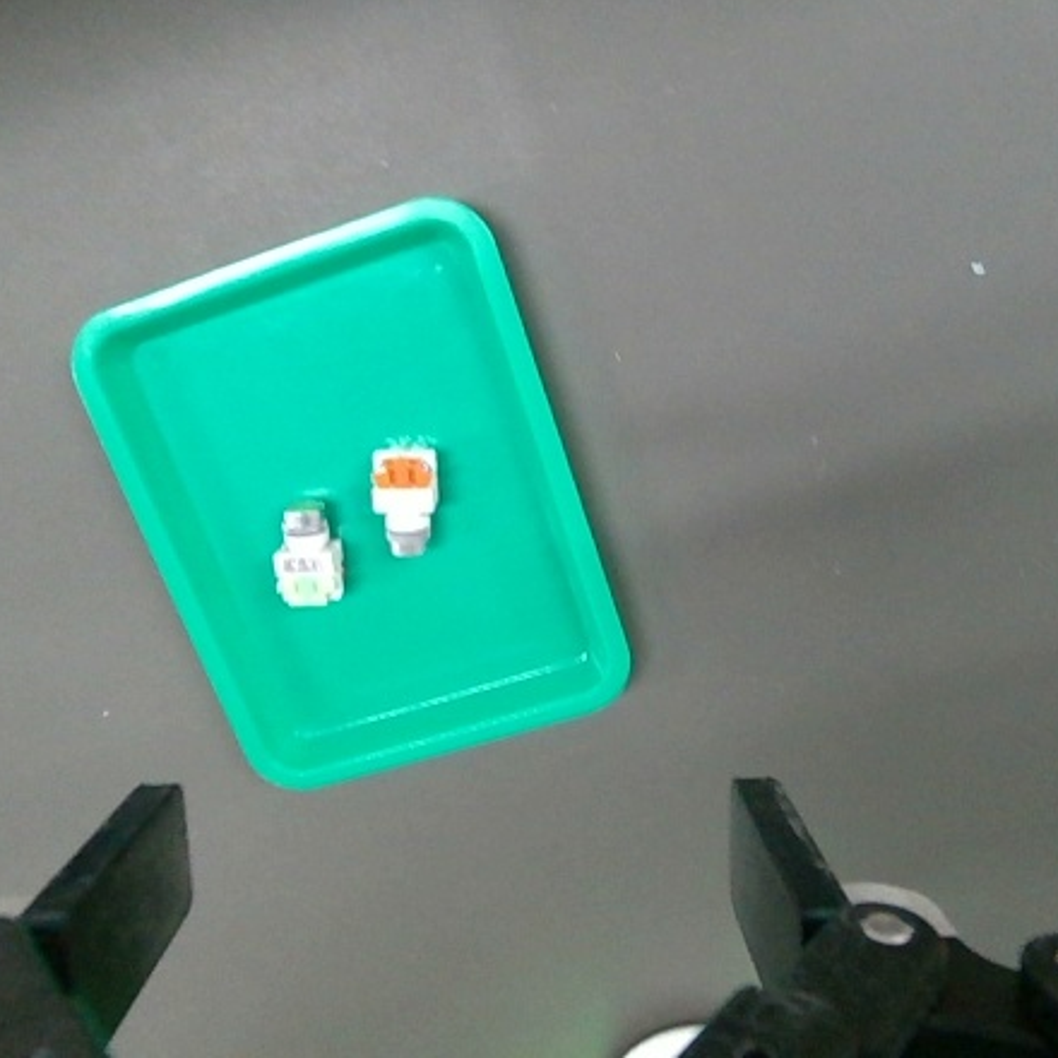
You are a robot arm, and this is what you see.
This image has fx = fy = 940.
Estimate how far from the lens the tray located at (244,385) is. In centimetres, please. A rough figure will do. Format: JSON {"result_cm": 58}
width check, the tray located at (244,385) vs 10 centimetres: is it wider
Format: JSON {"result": true}
